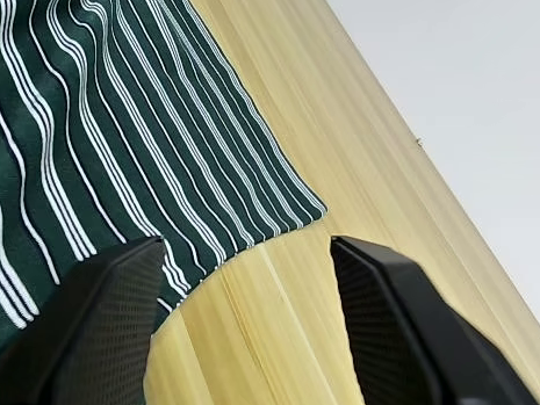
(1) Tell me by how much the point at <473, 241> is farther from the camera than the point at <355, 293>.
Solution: ~557 millimeters
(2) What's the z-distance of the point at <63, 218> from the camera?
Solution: ~158 millimeters
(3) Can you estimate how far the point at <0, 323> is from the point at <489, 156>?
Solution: ~791 millimeters
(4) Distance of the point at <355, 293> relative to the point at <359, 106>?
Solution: ~574 millimeters
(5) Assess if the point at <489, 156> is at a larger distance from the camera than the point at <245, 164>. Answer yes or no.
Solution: yes
